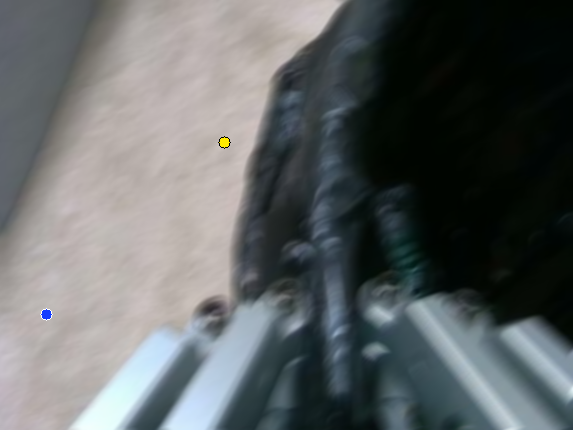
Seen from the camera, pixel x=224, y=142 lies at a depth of 531 millimeters.
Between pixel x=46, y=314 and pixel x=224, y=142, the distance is 312 millimeters.
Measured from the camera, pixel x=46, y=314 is 457 millimeters away.
